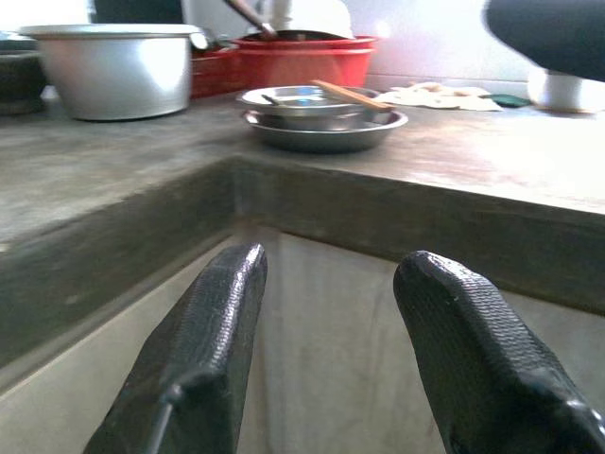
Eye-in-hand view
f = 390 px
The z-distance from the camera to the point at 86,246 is 26.7cm.
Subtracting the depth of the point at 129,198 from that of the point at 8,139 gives 16.0cm.
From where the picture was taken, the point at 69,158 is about 38.3cm away.
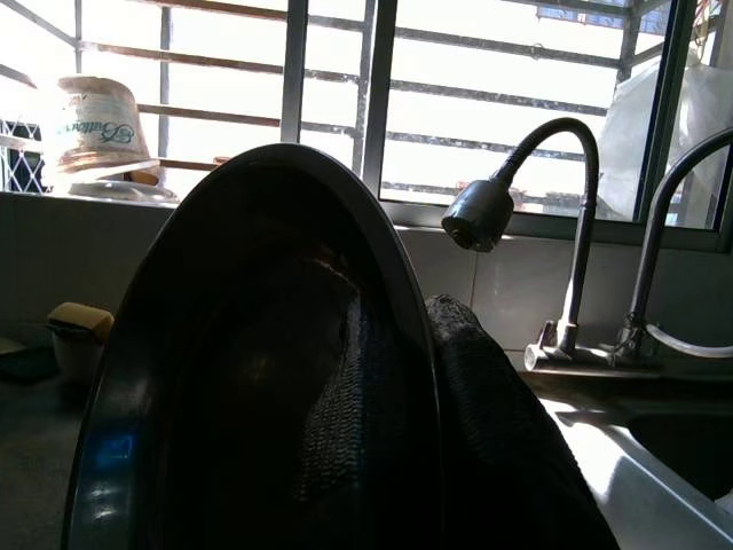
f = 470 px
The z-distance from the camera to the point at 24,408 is 43.4cm.
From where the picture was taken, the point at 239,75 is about 77.3cm away.
